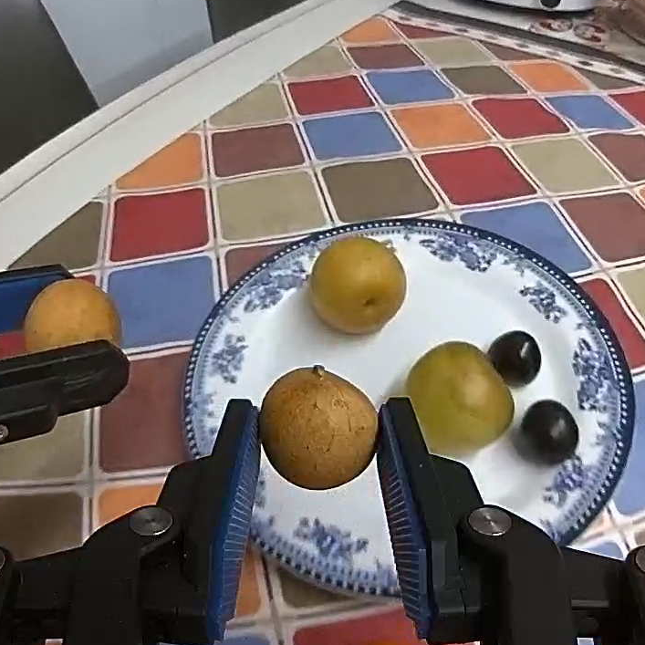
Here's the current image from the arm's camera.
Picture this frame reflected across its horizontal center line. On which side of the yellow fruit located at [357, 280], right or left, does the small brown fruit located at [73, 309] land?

left

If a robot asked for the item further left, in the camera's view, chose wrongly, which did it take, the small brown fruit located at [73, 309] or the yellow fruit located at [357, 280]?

the yellow fruit

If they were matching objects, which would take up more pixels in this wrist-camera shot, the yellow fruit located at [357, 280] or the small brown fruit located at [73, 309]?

the small brown fruit

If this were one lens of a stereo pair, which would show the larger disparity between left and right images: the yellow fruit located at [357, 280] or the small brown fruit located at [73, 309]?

the small brown fruit

